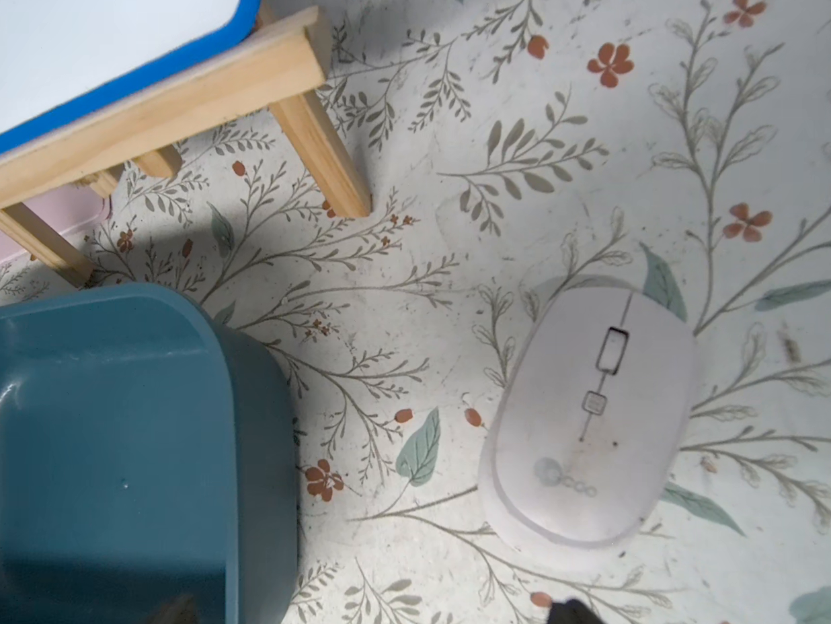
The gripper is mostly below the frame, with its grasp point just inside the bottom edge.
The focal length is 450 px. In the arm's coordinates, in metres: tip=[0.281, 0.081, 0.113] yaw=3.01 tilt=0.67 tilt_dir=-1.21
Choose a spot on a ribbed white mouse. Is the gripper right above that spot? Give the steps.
Ribbed white mouse: at (594, 410)
Spot straight below the gripper: (462, 520)
Error right in the picture: about 0.050 m
Error up in the picture: about 0.044 m
Picture right, in the arm's axes = (cos(yaw), sin(yaw)) = (cos(3.01), sin(3.01)) = (-0.991, 0.131)
Picture up, in the arm's axes = (-sin(yaw), cos(yaw)) = (-0.131, -0.991)
Move = error right * picture right + error up * picture up = 0.050 * (-0.991, 0.131) + 0.044 * (-0.131, -0.991) = (-0.055, -0.037) m
Target = tip + move = (0.281, 0.081) + (-0.055, -0.037) = (0.226, 0.044) m
Distance to move = sqrt((-0.055)^2 + (-0.037)^2) = 0.066 m
Lined up (within 0.02 m)? 0.066 >= 0.02, so no
